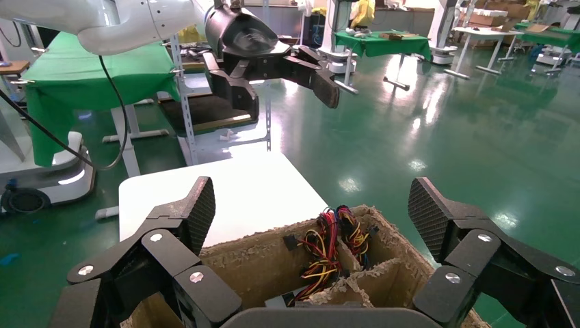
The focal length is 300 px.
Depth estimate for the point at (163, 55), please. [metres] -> 1.5 m.
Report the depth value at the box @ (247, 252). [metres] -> 0.4 m.
